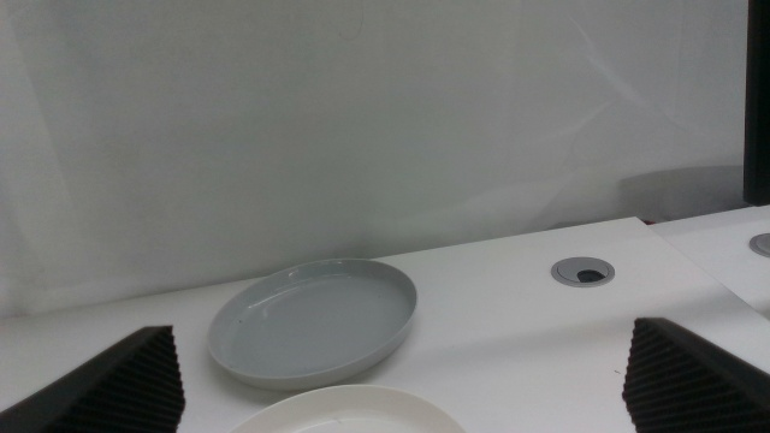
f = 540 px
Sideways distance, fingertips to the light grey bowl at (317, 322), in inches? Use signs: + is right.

-2.8

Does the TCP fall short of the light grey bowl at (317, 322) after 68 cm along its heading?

no

